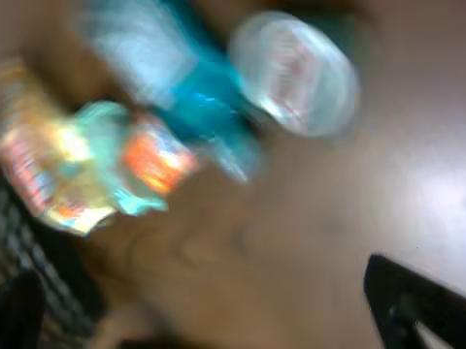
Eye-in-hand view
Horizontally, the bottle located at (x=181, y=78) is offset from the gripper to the left.
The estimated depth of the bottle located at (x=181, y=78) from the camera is two hundred twenty-two millimetres.
